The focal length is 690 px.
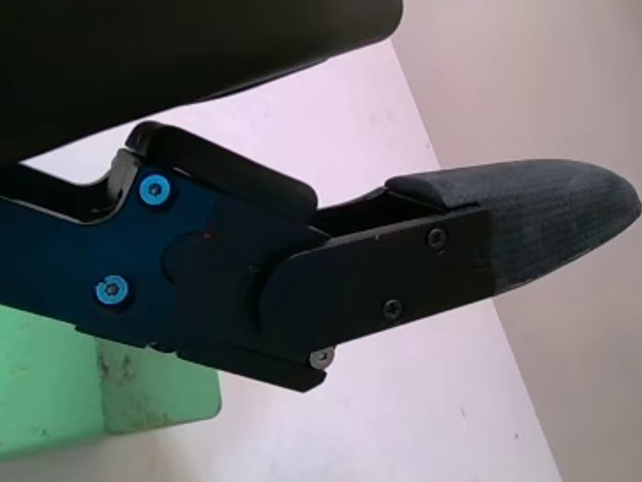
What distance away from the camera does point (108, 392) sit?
0.569 feet

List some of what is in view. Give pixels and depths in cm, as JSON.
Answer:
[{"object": "green block", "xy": [78, 376], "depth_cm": 17.6}]

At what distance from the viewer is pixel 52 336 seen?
18.2 centimetres

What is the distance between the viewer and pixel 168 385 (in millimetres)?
188

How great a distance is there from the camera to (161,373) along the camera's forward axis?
18.7 centimetres

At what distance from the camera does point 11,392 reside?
7.27 inches

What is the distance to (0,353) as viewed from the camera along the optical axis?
7.44 inches
